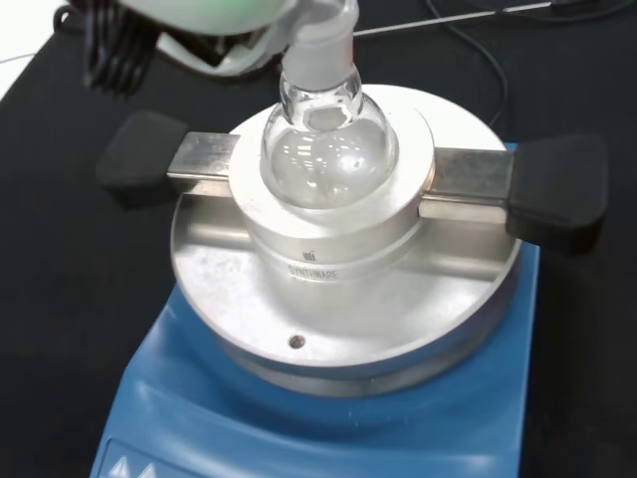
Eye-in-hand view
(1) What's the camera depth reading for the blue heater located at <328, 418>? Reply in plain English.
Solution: Estimated at 0.233 m.
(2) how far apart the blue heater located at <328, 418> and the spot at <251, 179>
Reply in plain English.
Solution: They're about 0.096 m apart.
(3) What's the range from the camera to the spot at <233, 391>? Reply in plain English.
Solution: The depth is 0.247 m.
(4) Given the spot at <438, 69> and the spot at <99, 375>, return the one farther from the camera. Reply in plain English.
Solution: I think the spot at <438, 69>.
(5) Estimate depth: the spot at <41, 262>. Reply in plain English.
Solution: Maybe 0.376 m.
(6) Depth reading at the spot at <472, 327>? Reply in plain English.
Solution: It's roughly 0.223 m from the lens.
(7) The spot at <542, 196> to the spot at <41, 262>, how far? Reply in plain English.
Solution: It comes to 0.302 m.
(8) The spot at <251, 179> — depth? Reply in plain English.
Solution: The camera is 0.220 m from the spot at <251, 179>.
